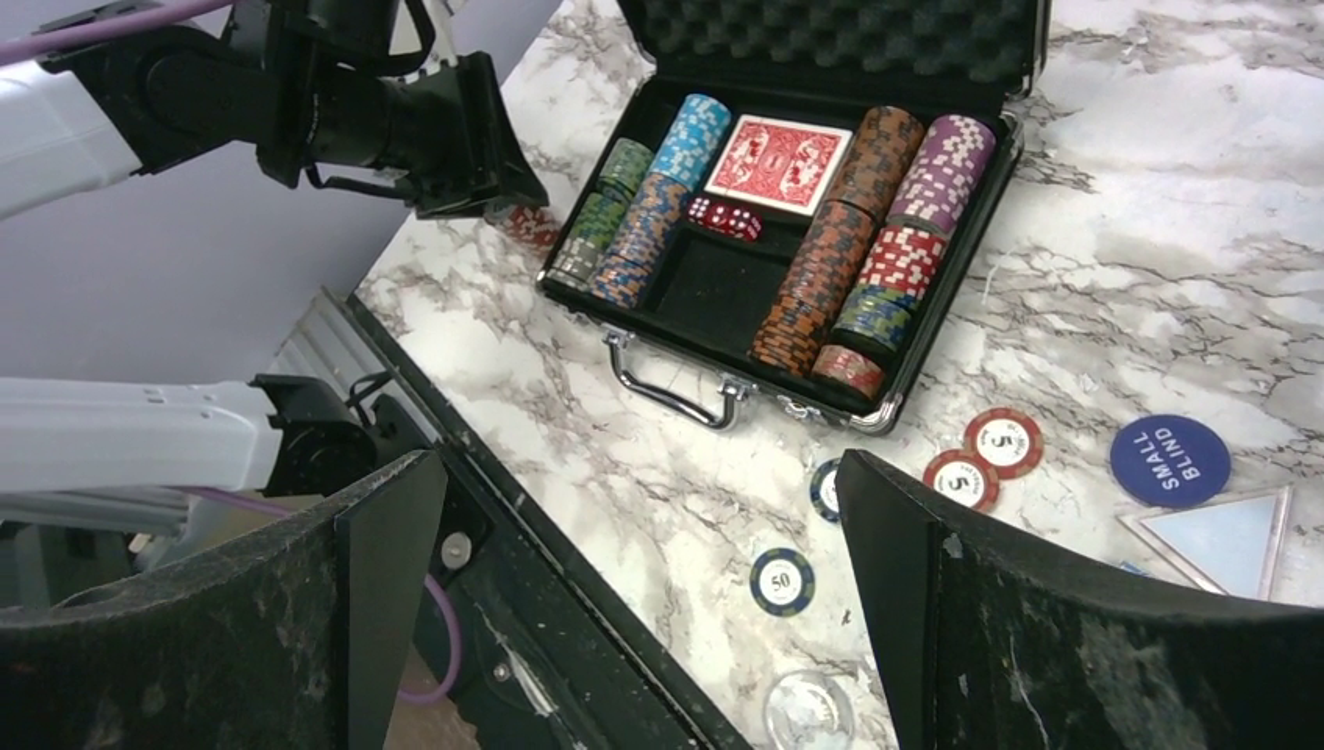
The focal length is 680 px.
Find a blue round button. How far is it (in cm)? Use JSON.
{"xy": [1170, 457], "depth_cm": 32.9}
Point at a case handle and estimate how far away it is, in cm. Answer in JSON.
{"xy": [733, 389], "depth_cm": 42.9}
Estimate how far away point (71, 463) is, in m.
0.369
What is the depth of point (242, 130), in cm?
34.8
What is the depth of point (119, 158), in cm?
31.9
